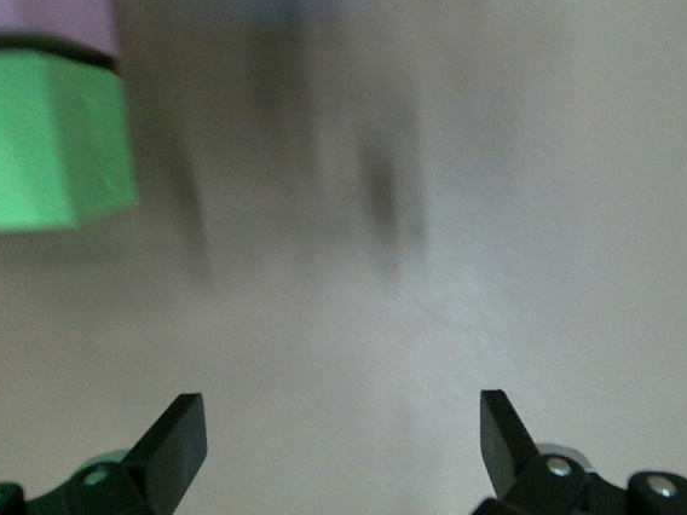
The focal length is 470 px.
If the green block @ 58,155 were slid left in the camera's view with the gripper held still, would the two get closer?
No
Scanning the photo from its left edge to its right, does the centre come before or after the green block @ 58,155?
After
